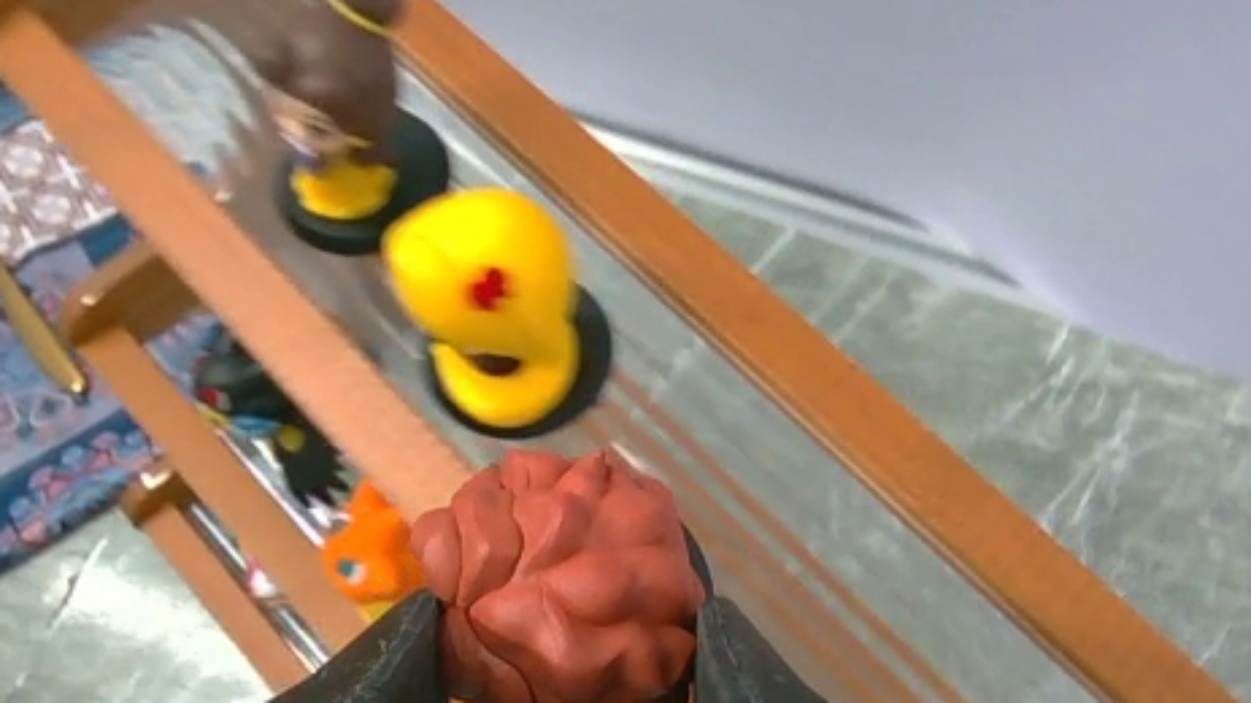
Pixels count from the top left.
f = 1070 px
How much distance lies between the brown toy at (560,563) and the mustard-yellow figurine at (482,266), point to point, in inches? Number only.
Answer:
3.4
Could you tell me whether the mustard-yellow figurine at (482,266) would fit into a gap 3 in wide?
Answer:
Yes.
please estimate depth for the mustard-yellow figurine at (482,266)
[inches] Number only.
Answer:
7.9
